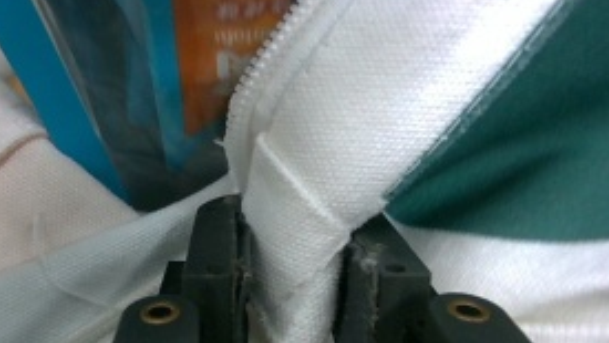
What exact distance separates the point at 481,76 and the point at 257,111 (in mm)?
40

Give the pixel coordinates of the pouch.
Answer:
(111, 58)

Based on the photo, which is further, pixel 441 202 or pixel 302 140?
pixel 441 202

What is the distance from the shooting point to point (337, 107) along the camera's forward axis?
86 mm

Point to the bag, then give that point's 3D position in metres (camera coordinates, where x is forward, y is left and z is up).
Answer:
(297,211), at (0.090, 0.001, -0.007)

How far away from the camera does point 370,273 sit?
3.12 inches

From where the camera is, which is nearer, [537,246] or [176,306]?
[176,306]

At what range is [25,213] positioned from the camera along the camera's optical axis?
14.1 centimetres

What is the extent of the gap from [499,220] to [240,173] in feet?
0.219

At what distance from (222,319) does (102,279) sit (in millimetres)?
67

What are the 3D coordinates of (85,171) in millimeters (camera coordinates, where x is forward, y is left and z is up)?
(155, 74, 0)

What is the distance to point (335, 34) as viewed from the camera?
8.6cm

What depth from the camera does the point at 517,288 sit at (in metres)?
0.127

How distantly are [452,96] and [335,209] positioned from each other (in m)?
0.027

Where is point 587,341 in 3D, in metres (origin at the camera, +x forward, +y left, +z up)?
(0.134, -0.075, -0.045)

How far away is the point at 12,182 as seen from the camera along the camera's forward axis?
5.69 inches

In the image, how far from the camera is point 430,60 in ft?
0.270

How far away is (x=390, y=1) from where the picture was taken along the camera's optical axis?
0.274 feet

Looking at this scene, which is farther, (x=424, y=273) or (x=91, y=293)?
(x=91, y=293)
